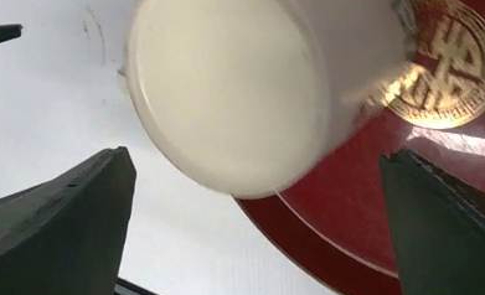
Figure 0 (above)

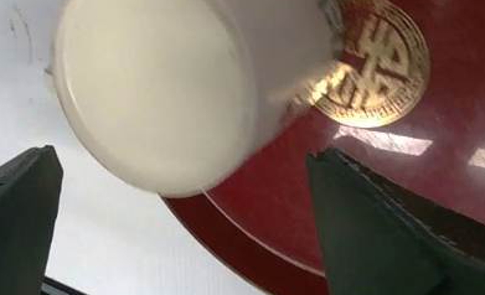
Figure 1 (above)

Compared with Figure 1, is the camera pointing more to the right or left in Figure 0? Left
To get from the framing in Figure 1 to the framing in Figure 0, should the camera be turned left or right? Left
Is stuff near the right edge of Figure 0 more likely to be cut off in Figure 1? No
